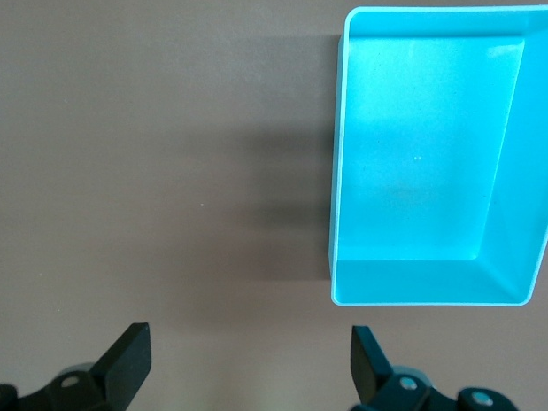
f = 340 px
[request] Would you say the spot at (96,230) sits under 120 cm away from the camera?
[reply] yep
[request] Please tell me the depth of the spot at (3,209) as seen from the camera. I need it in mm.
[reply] 493 mm
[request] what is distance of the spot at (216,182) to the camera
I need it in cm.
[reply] 47.4 cm
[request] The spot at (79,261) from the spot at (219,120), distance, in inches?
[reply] 12.1 in
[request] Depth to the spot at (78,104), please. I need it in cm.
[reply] 44.5 cm
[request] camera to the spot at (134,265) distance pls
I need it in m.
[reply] 0.518 m
